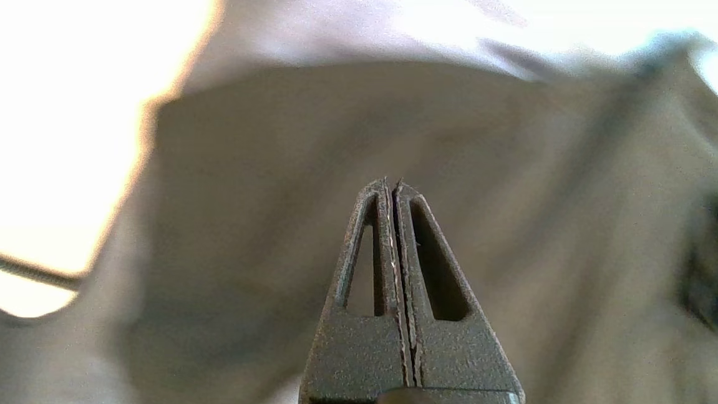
the point at <129, 310> distance to camera:
193 mm.
closest between the point at <702, 64> and the point at <136, 323>:
The point at <136, 323>.
camera proximity the point at <313, 298> vs the point at <685, 325>:
The point at <313, 298>.
the point at <266, 114> distance from viewpoint:
219 mm.
